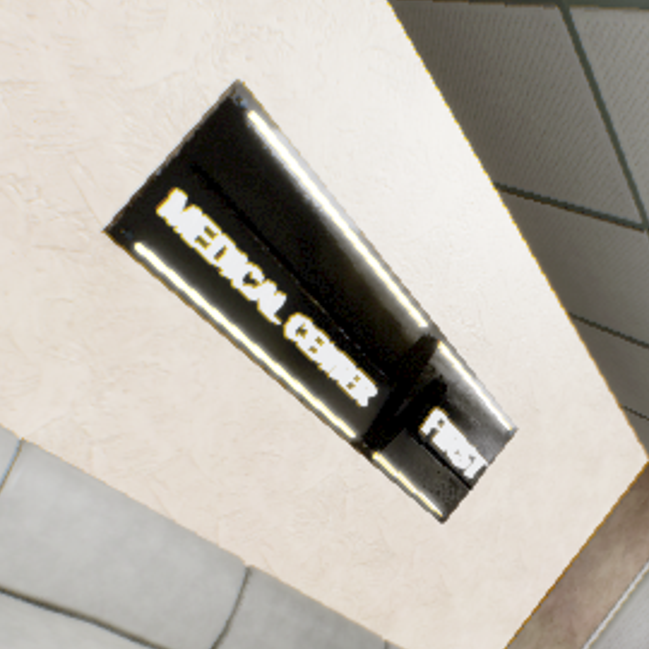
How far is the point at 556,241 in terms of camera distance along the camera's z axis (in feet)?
12.7

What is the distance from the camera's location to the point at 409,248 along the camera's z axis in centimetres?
382

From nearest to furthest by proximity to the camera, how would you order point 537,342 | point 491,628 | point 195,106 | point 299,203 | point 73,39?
point 73,39 → point 195,106 → point 299,203 → point 537,342 → point 491,628

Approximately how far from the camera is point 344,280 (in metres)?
3.62

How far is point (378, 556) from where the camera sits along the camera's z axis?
431 cm

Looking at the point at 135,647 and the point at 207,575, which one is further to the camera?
the point at 207,575

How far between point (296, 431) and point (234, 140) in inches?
51.7

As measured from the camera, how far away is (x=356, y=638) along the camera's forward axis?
164 inches

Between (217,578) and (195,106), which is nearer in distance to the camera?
(195,106)

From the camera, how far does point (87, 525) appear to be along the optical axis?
312 cm

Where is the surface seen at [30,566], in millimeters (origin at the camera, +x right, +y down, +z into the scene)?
(-1062, 910, 2963)

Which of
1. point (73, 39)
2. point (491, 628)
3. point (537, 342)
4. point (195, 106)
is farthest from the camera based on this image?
point (491, 628)

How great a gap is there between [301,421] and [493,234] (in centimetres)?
139

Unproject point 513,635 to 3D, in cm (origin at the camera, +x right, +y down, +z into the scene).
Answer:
(139, 232, 531)

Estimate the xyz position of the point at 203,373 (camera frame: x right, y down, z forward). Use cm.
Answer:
(-49, 24, 345)

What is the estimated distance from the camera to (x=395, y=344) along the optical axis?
387cm

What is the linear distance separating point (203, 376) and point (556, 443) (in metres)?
2.52

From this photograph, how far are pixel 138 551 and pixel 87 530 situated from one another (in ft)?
0.79

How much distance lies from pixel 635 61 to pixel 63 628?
2.76 m

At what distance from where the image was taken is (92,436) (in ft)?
10.8

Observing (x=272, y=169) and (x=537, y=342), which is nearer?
(x=272, y=169)

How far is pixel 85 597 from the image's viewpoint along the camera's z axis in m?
3.10

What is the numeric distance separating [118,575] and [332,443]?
3.97ft
